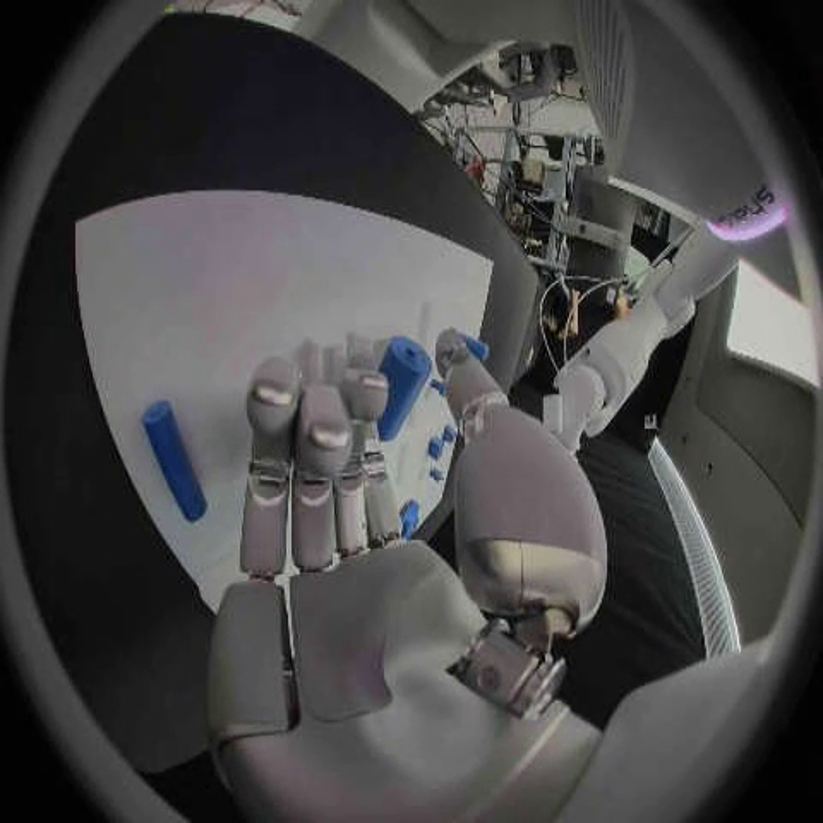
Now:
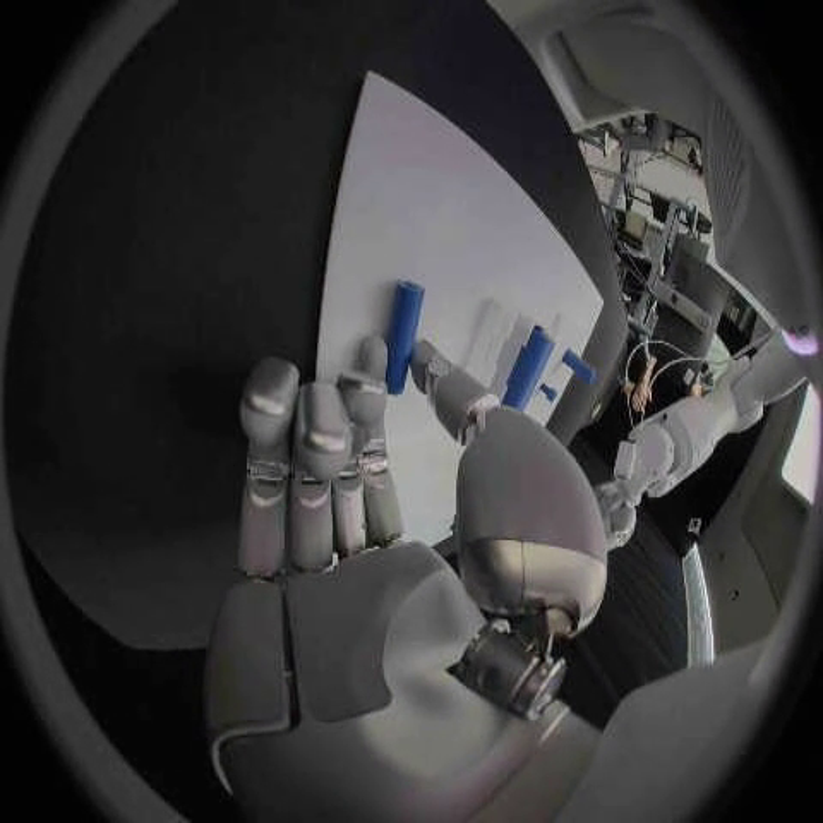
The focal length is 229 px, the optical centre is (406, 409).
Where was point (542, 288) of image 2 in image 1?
[387, 289]
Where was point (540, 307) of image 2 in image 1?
[394, 310]
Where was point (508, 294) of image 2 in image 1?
[333, 322]
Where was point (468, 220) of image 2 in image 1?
[237, 280]
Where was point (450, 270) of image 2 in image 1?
[235, 346]
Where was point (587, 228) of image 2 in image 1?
[442, 193]
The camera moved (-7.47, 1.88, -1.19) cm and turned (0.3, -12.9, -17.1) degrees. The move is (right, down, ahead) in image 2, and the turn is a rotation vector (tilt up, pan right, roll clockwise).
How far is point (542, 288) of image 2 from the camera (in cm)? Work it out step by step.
Match in image 1: (387, 289)
Lens distortion: too large to triangulate
Depth ~ 16.6 cm
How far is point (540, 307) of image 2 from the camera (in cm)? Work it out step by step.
Match in image 1: (394, 310)
Lens distortion: too large to triangulate
Depth ~ 17.7 cm
